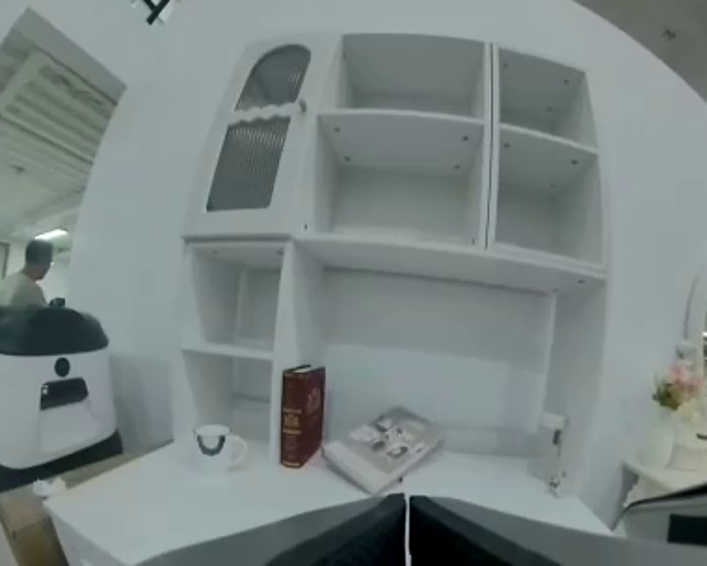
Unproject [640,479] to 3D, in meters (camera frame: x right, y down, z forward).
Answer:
(0.904, 0.571, 0.455)

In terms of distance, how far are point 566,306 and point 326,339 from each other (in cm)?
70.1

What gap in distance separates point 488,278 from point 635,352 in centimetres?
59.0

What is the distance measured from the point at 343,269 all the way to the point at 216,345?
1.342 feet

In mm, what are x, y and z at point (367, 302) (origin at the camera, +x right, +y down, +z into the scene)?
(40, 56, 830)

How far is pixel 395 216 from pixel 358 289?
0.245 meters

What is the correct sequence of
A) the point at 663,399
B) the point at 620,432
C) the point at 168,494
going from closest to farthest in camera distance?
1. the point at 168,494
2. the point at 663,399
3. the point at 620,432

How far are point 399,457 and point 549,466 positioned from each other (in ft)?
1.305

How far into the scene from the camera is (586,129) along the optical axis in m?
0.593

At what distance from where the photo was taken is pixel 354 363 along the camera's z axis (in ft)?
2.635

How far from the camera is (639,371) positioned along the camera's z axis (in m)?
0.602

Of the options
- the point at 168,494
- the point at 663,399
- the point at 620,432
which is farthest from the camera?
the point at 620,432

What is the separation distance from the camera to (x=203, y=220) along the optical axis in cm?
68.5

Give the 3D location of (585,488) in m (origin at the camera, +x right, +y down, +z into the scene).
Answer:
(0.752, 0.641, 0.557)

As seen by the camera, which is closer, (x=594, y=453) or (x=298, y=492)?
(x=298, y=492)

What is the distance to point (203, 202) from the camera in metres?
0.697

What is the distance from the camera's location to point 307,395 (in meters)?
0.620

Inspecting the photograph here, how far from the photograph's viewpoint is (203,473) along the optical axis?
0.481m

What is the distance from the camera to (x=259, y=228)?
2.114 feet

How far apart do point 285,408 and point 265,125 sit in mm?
688

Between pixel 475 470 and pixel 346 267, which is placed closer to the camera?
pixel 475 470

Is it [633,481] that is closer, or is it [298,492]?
[298,492]

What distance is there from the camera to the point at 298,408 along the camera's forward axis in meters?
0.585
